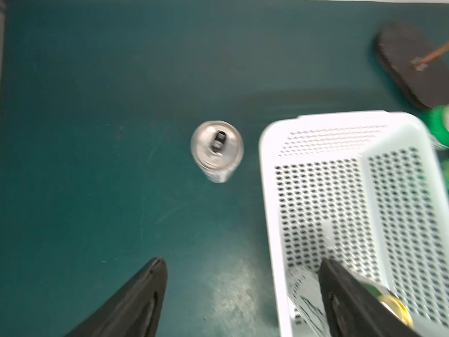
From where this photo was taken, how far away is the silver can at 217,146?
8.2 inches
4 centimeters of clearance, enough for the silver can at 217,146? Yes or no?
no
